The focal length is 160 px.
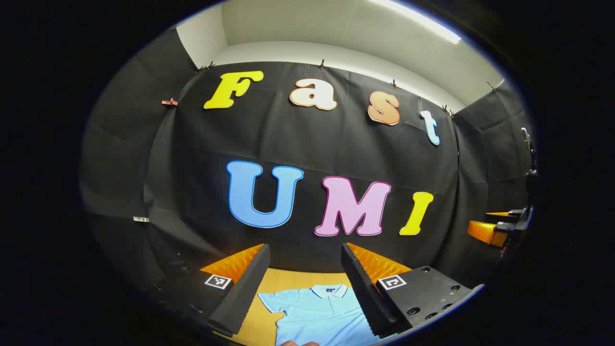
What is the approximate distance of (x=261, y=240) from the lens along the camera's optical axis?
0.639 meters

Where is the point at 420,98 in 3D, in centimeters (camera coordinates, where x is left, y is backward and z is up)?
(-79.0, -72.0, 61.5)

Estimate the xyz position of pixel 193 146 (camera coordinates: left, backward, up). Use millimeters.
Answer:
(576, -610, 167)

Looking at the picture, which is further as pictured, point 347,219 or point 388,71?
point 388,71

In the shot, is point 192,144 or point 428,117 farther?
point 428,117

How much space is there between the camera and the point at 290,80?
0.684m

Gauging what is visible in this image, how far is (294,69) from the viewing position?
0.691 metres

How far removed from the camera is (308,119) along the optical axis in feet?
2.217

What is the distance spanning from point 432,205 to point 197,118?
145.6cm

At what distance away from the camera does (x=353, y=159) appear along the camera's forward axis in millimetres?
672

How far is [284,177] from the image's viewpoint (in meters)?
0.635

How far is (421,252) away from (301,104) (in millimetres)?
1226

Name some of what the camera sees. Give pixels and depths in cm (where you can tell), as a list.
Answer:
- light blue polo shirt (319,315)
- wooden table (288,278): 60.1 cm

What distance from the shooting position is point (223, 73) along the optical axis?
2.182ft

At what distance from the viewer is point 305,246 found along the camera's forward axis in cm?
65.2

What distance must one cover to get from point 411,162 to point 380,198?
11.49 inches

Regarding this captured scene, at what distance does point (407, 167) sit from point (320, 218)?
1.765 ft
